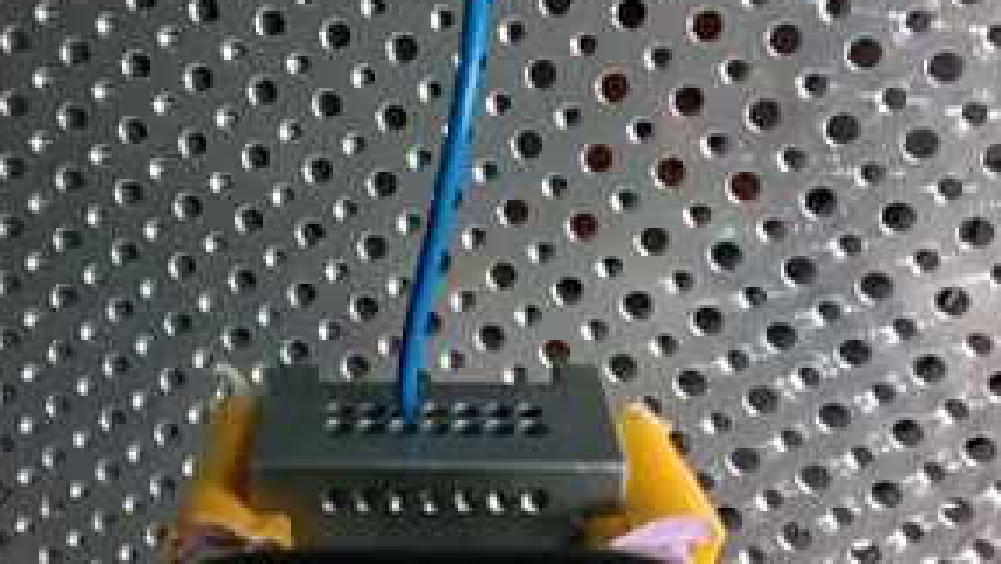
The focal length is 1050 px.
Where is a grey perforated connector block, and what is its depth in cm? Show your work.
Pixel: (484, 474)
Edge pixels: (253, 457), (621, 457)
Span in the image = 621 - 253 = 368 px
Physical span ≈ 4.0 cm
Distance = focal length · physical span / span in the image = 1050 · 4.0 / 368 = 11.4 cm
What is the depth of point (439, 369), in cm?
32.4
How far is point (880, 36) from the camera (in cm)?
27.1
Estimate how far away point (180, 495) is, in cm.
35.9
